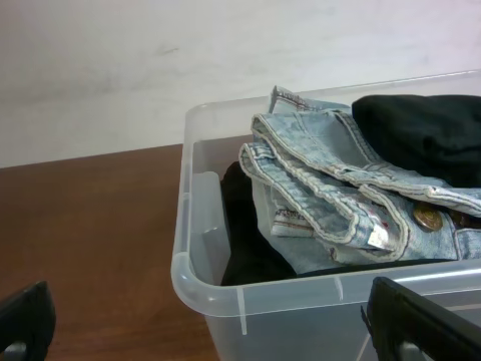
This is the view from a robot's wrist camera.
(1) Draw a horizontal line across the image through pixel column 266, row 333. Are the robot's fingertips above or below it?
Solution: above
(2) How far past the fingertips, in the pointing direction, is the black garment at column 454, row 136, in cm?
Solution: 13.9
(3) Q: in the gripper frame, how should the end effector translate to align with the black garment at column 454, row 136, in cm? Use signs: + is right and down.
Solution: 16.4, -0.3
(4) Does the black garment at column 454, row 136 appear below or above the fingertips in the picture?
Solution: above
